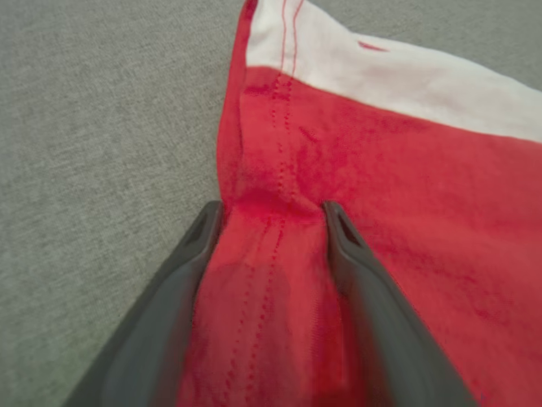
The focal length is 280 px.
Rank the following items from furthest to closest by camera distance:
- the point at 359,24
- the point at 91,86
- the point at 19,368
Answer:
the point at 359,24
the point at 91,86
the point at 19,368

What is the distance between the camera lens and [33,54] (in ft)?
0.35

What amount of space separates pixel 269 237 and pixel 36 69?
11.3 centimetres

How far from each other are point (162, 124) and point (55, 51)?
2.34 inches

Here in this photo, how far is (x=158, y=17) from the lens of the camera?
0.409ft

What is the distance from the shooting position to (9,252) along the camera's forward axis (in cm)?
7.8

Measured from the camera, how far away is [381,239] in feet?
0.32

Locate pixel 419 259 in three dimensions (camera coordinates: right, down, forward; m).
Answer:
(0.050, 0.019, 0.095)

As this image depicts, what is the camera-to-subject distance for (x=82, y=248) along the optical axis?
0.08m

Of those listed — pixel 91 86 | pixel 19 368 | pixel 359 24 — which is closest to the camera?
pixel 19 368

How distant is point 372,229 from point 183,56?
10.5 centimetres

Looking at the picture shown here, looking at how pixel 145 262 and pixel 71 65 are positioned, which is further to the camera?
pixel 71 65

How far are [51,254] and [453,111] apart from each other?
0.522ft

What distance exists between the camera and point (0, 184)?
0.277 feet

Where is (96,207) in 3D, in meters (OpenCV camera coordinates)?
(-0.056, 0.001, 0.087)

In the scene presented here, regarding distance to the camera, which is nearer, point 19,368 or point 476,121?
point 19,368

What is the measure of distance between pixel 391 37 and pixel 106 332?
0.18 meters

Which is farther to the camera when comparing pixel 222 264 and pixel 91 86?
pixel 91 86

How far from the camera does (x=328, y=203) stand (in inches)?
3.87

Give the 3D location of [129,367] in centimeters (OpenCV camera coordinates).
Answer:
(-2.8, 3.3, 5.4)

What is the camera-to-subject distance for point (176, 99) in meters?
0.11

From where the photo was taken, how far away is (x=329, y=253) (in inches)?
3.50

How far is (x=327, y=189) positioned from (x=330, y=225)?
0.055ft
